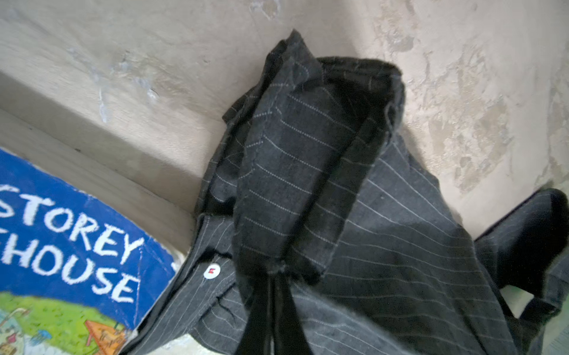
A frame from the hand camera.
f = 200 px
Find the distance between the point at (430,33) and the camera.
The distance from the camera to the point at (430,33) comes out to 0.154m.
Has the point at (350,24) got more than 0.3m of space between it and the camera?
No.
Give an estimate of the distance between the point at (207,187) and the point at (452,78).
The segment joining the point at (207,187) and the point at (452,78) has a length of 0.220m.
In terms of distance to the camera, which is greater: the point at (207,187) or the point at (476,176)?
Given the point at (207,187) and the point at (476,176), the farther one from the lens is the point at (476,176).
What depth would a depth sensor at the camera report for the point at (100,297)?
Relative to the camera, the point at (100,297) sits at a depth of 0.106m.
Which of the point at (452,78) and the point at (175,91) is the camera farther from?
Seen from the camera, of the point at (452,78) and the point at (175,91) the further one is the point at (452,78).
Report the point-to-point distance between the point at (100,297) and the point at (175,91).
The direct distance between the point at (100,297) and the point at (175,91) works out to 0.114m.
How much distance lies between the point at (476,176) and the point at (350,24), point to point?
The real-world distance between the point at (476,176) and the point at (350,24) is approximately 0.216m.
